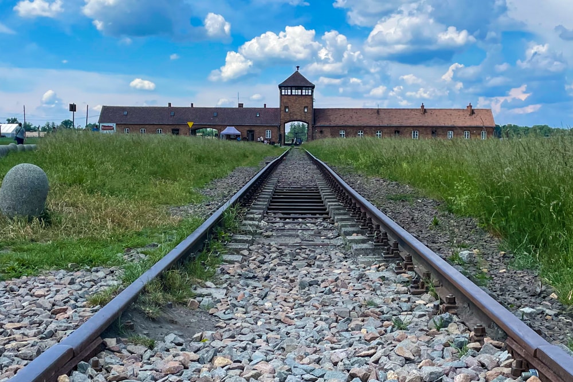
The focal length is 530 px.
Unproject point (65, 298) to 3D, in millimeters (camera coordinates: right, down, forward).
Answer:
(-1605, 781, 3859)

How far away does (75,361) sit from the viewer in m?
2.53

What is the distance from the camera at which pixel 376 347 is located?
3053mm

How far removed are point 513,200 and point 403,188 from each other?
5.32 m

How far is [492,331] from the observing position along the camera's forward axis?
304 cm

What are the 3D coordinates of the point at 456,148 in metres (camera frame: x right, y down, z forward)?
(3.54, -0.88, 11.07)

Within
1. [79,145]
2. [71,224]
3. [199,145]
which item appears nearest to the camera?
[71,224]

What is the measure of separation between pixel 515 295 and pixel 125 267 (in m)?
3.19

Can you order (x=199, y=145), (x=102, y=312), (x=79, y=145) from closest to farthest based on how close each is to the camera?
(x=102, y=312)
(x=79, y=145)
(x=199, y=145)

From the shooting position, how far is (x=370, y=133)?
78188mm

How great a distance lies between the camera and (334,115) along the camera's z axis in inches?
3110

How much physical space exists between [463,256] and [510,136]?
332 cm

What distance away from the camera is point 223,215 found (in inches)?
269

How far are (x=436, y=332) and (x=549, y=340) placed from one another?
0.62 m

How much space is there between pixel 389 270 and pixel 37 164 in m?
8.87

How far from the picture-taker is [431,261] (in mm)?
4168

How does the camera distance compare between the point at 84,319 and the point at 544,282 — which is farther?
the point at 544,282

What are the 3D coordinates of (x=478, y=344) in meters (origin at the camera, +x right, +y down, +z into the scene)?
(1.06, 0.85, 2.96)

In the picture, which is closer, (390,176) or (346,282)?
(346,282)

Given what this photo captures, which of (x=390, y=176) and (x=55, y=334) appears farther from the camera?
(x=390, y=176)

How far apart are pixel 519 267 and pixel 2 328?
4.08 metres

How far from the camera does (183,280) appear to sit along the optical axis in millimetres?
4234

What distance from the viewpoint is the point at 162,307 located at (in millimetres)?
3650
